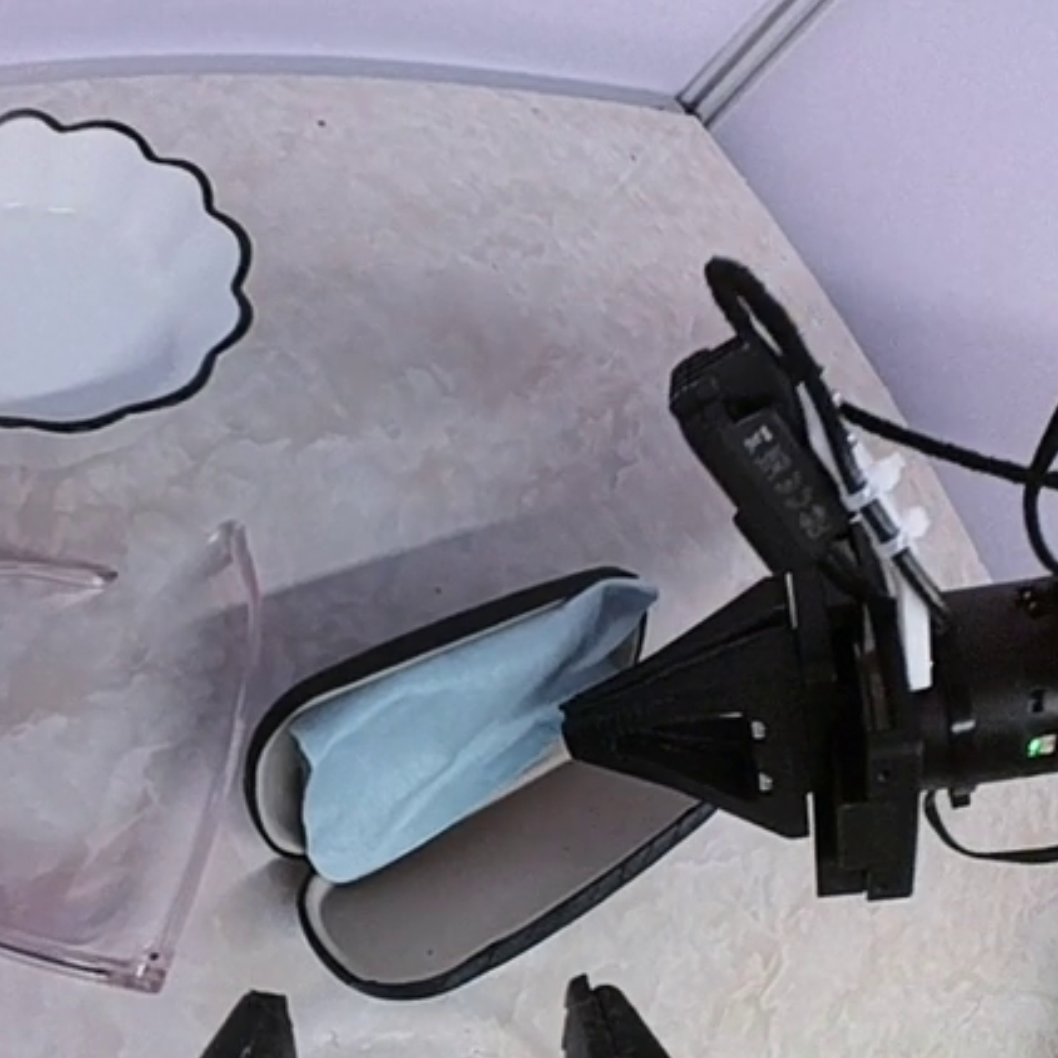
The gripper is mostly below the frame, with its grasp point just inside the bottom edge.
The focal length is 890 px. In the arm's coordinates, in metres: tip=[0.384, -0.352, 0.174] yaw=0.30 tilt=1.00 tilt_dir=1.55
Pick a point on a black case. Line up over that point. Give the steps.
Black case: at (482, 893)
Going straight down, the gripper lands at: (171, 1007)
Error right in the image ~ 0.085 m
Error up in the image ~ 0.035 m
Image right, in the arm's axes = (cos(yaw), sin(yaw)) = (cos(0.30), sin(0.30)) = (0.955, 0.296)
Image up, in the arm's axes = (-sin(yaw), cos(yaw)) = (-0.296, 0.955)
Move = error right * image right + error up * image up = 0.085 * (0.955, 0.296) + 0.035 * (-0.296, 0.955) = (0.071, 0.059) m
New position = tip + move = (0.384, -0.352) + (0.071, 0.059) = (0.455, -0.293) m
Distance to move = sqrt(0.071**2 + 0.059**2) = 0.092 m
Lined up before moving (within 0.02 m)? 0.092 >= 0.02, so no
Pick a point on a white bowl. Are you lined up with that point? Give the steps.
White bowl: at (36, 279)
Going straight down, the gripper lands at: (171, 1007)
Error right in the image ~ -0.080 m
Error up in the image ~ 0.232 m
Image right, in the arm's axes = (cos(yaw), sin(yaw)) = (cos(0.30), sin(0.30)) = (0.955, 0.296)
Image up, in the arm's axes = (-sin(yaw), cos(yaw)) = (-0.296, 0.955)
Move = error right * image right + error up * image up = -0.080 * (0.955, 0.296) + 0.232 * (-0.296, 0.955) = (-0.145, 0.198) m
New position = tip + move = (0.384, -0.352) + (-0.145, 0.198) = (0.239, -0.154) m
Distance to move = sqrt((-0.145)**2 + 0.198**2) = 0.245 m
Lined up (within 0.02 m)? 0.245 >= 0.02, so no
